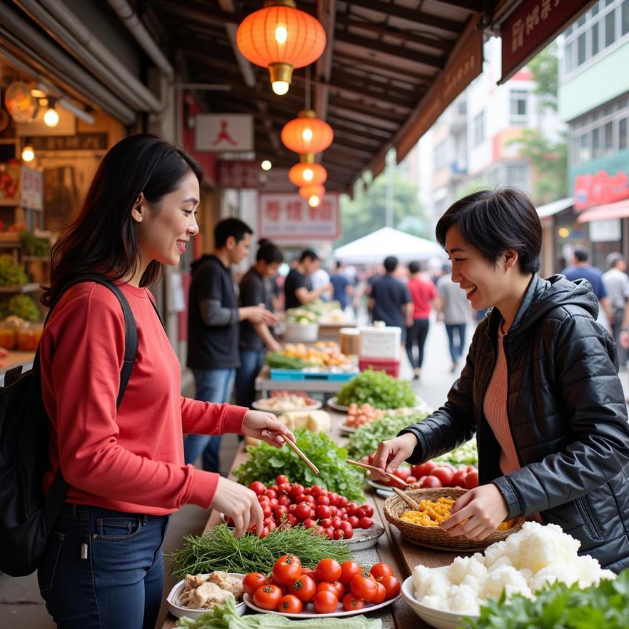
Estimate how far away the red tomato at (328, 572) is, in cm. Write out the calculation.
Opposite edges: (315, 570), (341, 570)
Actual size ≈ 7.8 cm
Size in the image = 341 - 315 = 26 px
Focal length ≈ 780 px
Depth = focal length * actual size / size in the image = 780 * 7.8 / 26 = 234.0 cm
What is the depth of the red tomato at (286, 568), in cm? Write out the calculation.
Opposite edges: (286, 555), (286, 586)
Actual size ≈ 9.2 cm
Size in the image = 586 - 555 = 31 px
Depth = focal length * actual size / size in the image = 780 * 9.2 / 31 = 231.5 cm
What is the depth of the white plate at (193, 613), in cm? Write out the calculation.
Opposite edges: (166, 602), (242, 595)
Actual size ≈ 22.3 cm
Size in the image = sqrt((242 - 166)^2 + (602 - 595)^2) = 76 px
Depth = focal length * actual size / size in the image = 780 * 22.3 / 76 = 228.9 cm
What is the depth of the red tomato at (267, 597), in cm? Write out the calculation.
Opposite edges: (251, 595), (283, 595)
Actual size ≈ 9.0 cm
Size in the image = 283 - 251 = 32 px
Depth = focal length * actual size / size in the image = 780 * 9.0 / 32 = 219.4 cm
